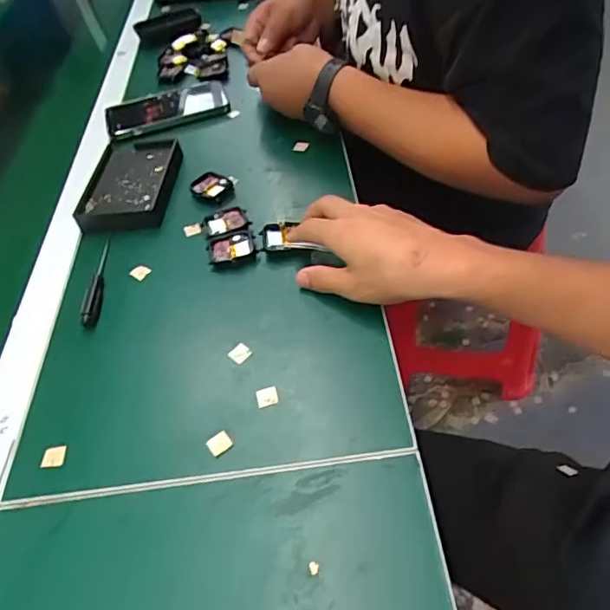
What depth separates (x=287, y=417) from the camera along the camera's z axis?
0.39 m

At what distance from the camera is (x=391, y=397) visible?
1.271 ft

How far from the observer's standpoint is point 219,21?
92.5 cm

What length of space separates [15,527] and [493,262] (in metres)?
0.39

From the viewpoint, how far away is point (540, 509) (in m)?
0.48

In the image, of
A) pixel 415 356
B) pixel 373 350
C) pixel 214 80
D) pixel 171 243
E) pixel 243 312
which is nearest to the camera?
pixel 373 350

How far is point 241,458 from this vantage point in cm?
37.0

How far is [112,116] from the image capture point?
68.9cm

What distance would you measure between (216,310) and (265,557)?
0.711 ft

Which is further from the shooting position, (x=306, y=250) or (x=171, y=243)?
(x=171, y=243)

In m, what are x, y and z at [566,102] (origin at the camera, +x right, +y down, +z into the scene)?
(0.227, -0.176, 0.452)

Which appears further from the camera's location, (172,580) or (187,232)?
(187,232)

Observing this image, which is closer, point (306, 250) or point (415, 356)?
point (306, 250)

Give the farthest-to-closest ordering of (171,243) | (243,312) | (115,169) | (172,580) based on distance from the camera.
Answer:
(115,169) > (171,243) > (243,312) > (172,580)

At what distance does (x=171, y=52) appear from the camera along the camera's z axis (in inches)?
32.00

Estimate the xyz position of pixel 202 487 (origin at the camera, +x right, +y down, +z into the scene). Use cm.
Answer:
(-7.1, 12.6, 35.9)

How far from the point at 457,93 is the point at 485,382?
88.7 centimetres

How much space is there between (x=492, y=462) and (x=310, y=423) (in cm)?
26.2

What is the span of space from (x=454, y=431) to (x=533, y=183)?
80.7 cm

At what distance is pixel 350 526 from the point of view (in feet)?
1.09

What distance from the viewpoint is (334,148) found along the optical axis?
61.6cm

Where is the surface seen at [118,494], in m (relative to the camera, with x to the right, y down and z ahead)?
(-0.130, 0.132, 0.363)
